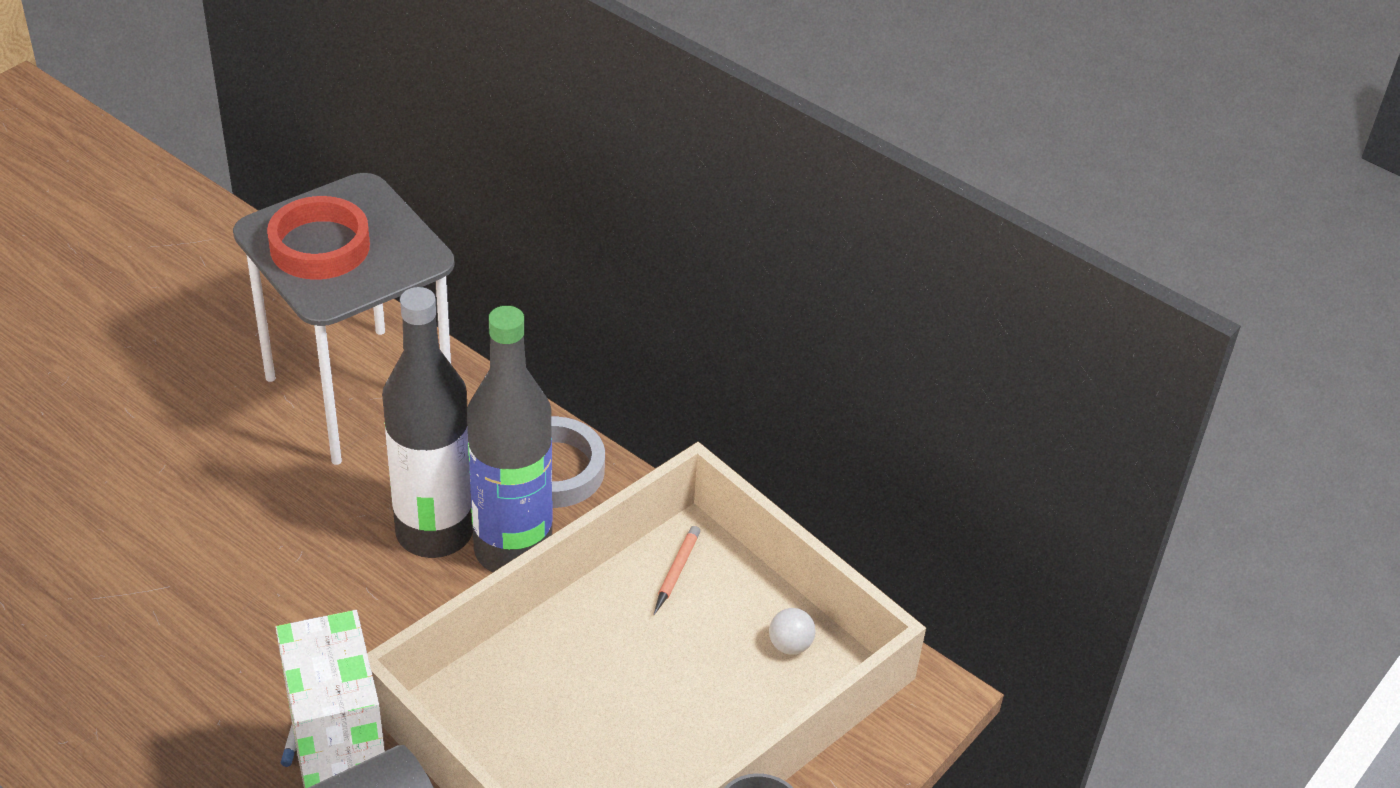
From the camera, how far is the box at pixel (330, 695)?
Answer: 5.0 feet
In this picture, how far from the camera is the ball at pixel (792, 631)?
Answer: 5.8 feet
How far away does the pen at pixel (677, 566) sit from the point where this was shot?
Answer: 6.0 feet
Measure the pen at pixel (677, 566) to the ball at pixel (792, 631), straight line.
Answer: 0.5 feet
Give the depth of the bottle at pixel (509, 450) relative to the camera.
Answer: 5.6 feet
How far from the camera would you say pixel (13, 337) is?
Answer: 6.7 feet
Identify whichever of pixel (650, 454) and pixel (470, 511) lies farther from the camera.
Answer: pixel (650, 454)
